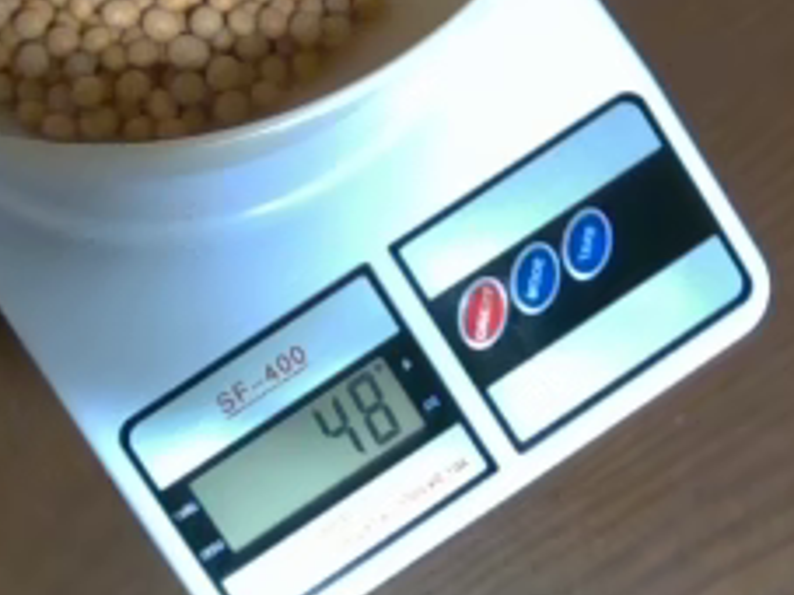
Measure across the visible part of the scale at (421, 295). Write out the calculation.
Physical size ≈ 15.1 cm
Edges: (63, 399), (622, 33)
Size in pixels = sqrt((622 - 63)^2 + (399 - 33)^2) = 668 px
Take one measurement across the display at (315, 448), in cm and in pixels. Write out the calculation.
Physical size ≈ 5.2 cm
Edges: (210, 519), (405, 389)
Size in pixels = sqrt((405 - 210)^2 + (519 - 389)^2) = 234 px
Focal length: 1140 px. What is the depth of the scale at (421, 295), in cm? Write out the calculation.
Depth = focal length * physical size / size in pixels = 1140 * 15.1 / 668 = 25.8 cm
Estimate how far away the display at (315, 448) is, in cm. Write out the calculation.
Depth = focal length * physical size / size in pixels = 1140 * 5.2 / 234 = 25.3 cm
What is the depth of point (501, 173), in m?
0.254
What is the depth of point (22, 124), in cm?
22.9
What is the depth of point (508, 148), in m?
0.255
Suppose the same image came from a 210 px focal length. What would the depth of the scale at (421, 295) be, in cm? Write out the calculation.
Depth = focal length * physical size / size in pixels = 210 * 15.1 / 668 = 4.7 cm
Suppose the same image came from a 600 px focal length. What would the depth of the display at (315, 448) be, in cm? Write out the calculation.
Depth = focal length * physical size / size in pixels = 600 * 5.2 / 234 = 13.3 cm
